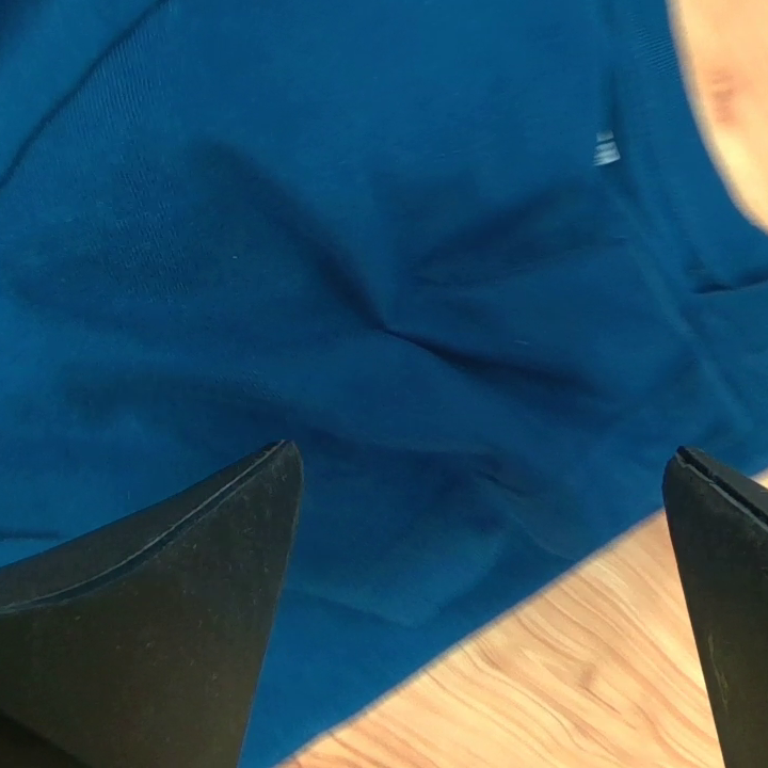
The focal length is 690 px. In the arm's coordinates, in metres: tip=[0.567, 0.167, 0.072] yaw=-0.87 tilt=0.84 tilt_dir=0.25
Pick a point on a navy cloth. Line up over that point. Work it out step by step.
Navy cloth: pixel (214, 227)
Going straight down, the gripper lands at: (422, 428)
Gap right in the picture ~ -0.048 m
Gap up in the picture ~ 0.051 m
Picture right, in the arm's axes = (cos(yaw), sin(yaw)) = (cos(-0.87), sin(-0.87)) = (0.645, -0.764)
Picture up, in the arm's axes = (-sin(yaw), cos(yaw)) = (0.764, 0.645)
Move = gap right * picture right + gap up * picture up = -0.048 * (0.645, -0.764) + 0.051 * (0.764, 0.645) = (0.008, 0.070) m
Goal = tip + move = (0.567, 0.167) + (0.008, 0.070) = (0.575, 0.237) m
Length of the move = sqrt(0.008**2 + 0.070**2) = 0.070 m
Already lined up (within 0.02 m)? 0.070 >= 0.02, so no
